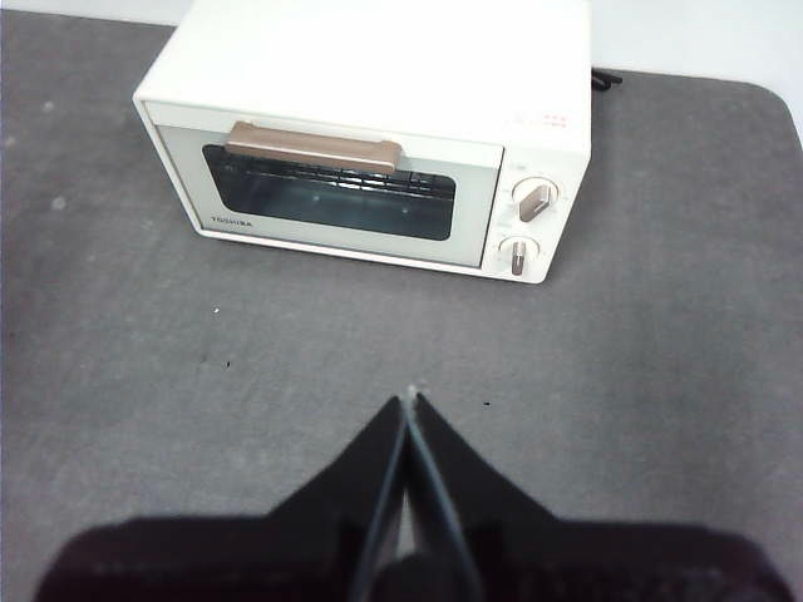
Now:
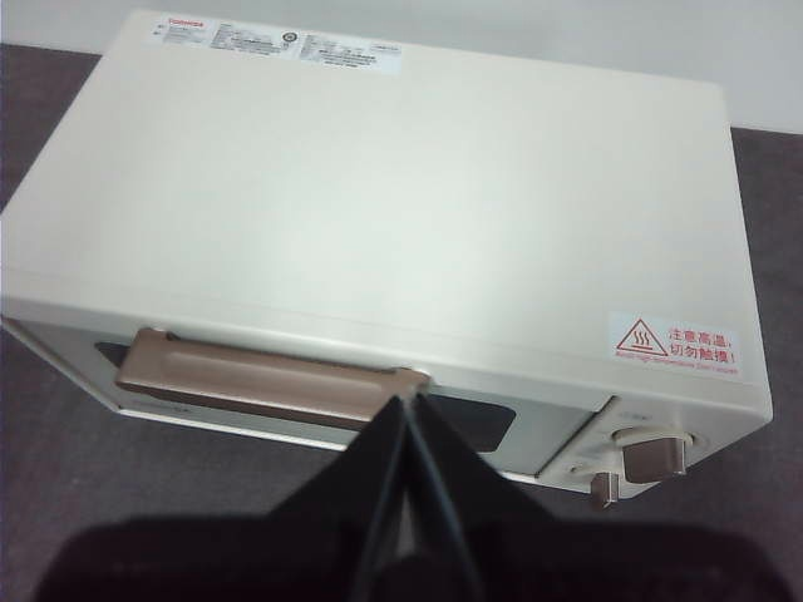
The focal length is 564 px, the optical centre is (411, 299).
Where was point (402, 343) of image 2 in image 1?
[384, 121]
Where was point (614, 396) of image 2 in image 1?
[504, 148]
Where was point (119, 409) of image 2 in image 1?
[201, 230]
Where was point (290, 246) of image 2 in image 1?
[319, 78]
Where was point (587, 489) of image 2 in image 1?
[511, 272]
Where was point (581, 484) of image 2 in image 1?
[507, 266]
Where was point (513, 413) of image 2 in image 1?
[454, 184]
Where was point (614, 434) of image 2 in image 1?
[512, 192]
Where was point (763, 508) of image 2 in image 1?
[643, 300]
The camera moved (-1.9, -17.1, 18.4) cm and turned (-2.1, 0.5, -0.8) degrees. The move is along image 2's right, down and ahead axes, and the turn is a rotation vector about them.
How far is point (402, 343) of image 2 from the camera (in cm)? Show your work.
In image 1: (384, 121)
Lens distortion: small
Without the rotation = (384, 121) rotated by (2.1, -0.5, 0.8) degrees = (381, 98)
Disparity in y = 98 - 343 = -245 px
Pixels from centre = 98 - 299 = -201 px
Depth = (focal length * move down - pixels from centre * move ahead) / disparity = (564 * (-17.1) - (-201) * 18.4) / (-245) = (-9644.4 - (-3698.4)) / (-245) = -5946 / (-245) = 24.3 cm
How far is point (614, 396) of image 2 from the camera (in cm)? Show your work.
In image 1: (504, 148)
Lens distortion: small
Without the rotation = (504, 148) rotated by (2.1, -0.5, 0.8) degrees = (502, 127)
Disparity in y = 127 - 396 = -269 px
Pixels from centre = 127 - 299 = -172 px
Depth = (focal length * move down - pixels from centre * move ahead) / disparity = (564 * (-17.1) - (-172) * 18.4) / (-269) = (-9644.4 - (-3164.8)) / (-269) = -6479.6 / (-269) = 24.1 cm
